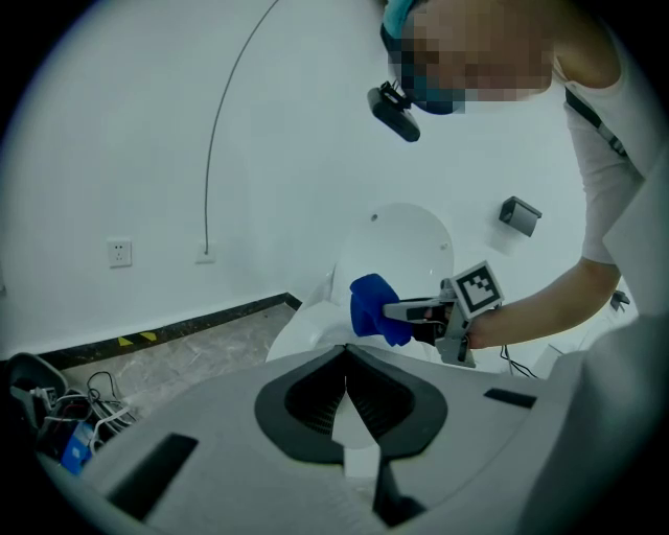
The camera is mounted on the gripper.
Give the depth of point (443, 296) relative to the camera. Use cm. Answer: 22.0 centimetres.
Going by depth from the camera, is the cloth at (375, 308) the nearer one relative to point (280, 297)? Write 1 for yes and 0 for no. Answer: 1
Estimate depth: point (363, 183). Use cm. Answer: 81.5 centimetres.
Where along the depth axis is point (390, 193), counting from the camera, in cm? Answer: 76.6 centimetres.
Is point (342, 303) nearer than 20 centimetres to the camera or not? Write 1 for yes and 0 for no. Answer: 0
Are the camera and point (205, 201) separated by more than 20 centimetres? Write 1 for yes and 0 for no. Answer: 1
